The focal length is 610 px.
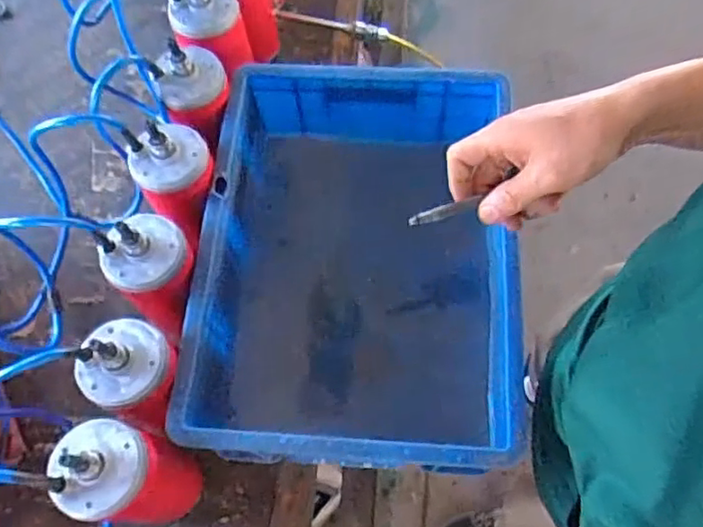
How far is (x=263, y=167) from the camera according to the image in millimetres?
720

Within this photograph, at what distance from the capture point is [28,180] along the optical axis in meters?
0.778

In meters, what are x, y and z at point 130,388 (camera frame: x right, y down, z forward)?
(-0.179, 0.102, 0.500)

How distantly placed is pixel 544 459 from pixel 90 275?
54.2cm

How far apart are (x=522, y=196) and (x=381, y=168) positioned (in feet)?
1.044

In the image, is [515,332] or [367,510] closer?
[515,332]

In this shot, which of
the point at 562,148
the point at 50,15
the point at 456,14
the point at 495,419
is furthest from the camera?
the point at 456,14

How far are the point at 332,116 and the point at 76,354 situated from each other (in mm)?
381

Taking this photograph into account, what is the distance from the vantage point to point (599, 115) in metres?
0.437

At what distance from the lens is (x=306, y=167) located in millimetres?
741

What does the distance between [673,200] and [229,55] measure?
42.87 inches

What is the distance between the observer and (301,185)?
752 mm

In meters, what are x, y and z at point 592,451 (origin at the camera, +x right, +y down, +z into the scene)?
(0.175, 0.136, 0.438)

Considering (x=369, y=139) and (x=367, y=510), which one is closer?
(x=367, y=510)

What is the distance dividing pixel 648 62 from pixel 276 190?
2.210m

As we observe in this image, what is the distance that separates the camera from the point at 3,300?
735mm

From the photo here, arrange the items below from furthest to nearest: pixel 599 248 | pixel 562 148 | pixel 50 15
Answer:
1. pixel 599 248
2. pixel 50 15
3. pixel 562 148

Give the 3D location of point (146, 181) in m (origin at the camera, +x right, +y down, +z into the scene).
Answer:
(-0.195, -0.078, 0.585)

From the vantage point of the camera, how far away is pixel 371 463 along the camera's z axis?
51.3cm

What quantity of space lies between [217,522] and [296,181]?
390 mm

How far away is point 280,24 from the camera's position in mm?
846

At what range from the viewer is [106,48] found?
0.857 m

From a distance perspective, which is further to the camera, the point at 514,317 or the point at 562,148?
the point at 514,317
